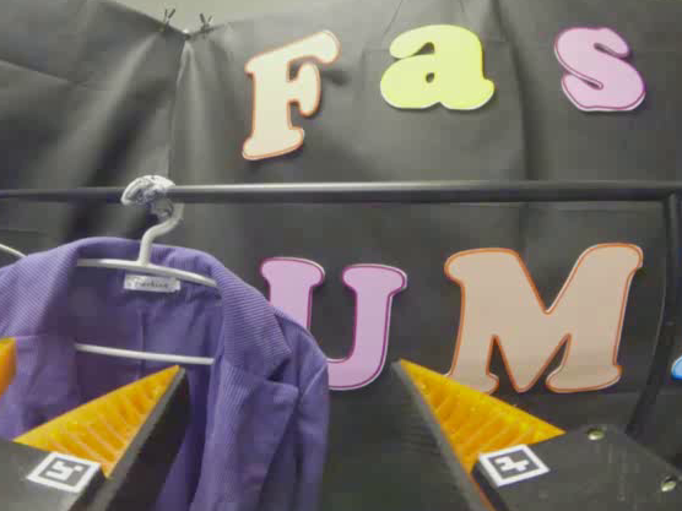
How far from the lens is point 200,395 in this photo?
0.34 metres

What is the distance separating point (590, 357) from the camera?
55.7 centimetres

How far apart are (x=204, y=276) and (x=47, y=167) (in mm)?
570

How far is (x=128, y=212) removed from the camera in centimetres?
79.8

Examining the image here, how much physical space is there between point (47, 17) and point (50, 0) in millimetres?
66

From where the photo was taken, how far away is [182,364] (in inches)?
13.30

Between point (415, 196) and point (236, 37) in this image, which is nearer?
point (415, 196)

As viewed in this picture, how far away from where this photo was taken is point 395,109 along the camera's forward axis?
2.376ft

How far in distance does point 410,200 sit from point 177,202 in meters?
0.20

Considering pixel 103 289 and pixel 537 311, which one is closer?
pixel 103 289

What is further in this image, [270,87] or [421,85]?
[270,87]

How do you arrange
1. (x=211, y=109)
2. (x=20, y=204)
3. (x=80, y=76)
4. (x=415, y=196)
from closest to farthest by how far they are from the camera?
(x=415, y=196) < (x=20, y=204) < (x=80, y=76) < (x=211, y=109)

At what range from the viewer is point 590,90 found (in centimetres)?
58.7

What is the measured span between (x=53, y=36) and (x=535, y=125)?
1061 mm

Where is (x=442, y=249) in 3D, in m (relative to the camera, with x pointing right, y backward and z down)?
(0.178, -0.671, -0.009)

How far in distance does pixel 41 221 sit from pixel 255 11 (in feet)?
2.97

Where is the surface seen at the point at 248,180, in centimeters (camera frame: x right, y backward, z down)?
(-20.3, -82.7, -18.6)

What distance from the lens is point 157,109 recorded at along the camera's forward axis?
2.807ft

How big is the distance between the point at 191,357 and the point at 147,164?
68.7cm

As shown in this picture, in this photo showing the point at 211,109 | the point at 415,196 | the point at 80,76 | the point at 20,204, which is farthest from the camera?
the point at 211,109

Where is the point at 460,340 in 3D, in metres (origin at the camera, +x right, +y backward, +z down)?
(0.208, -0.641, 0.168)

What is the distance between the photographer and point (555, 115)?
2.022 feet

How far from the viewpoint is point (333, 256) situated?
2.450 ft
